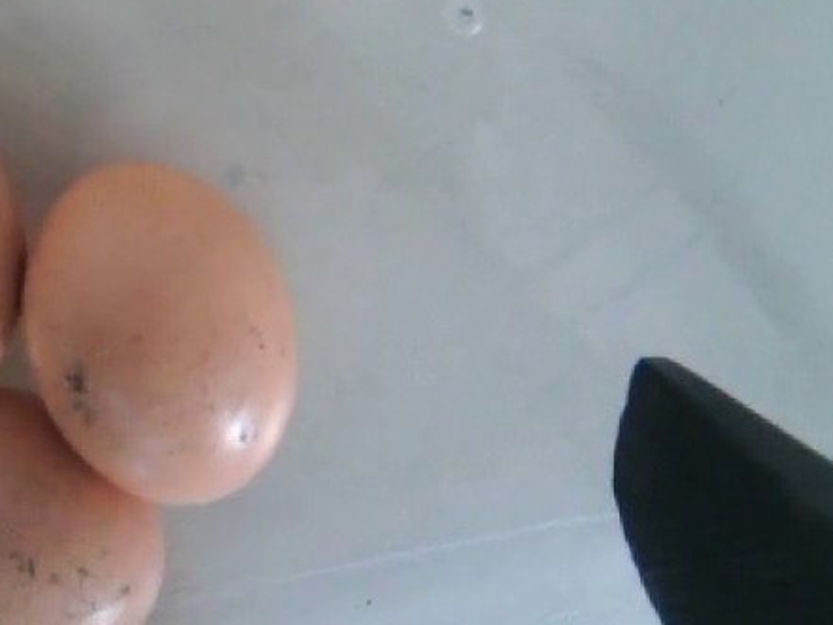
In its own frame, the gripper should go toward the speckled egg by 0.7 in left and 0.2 in up.
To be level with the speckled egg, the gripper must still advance 0.6 in.
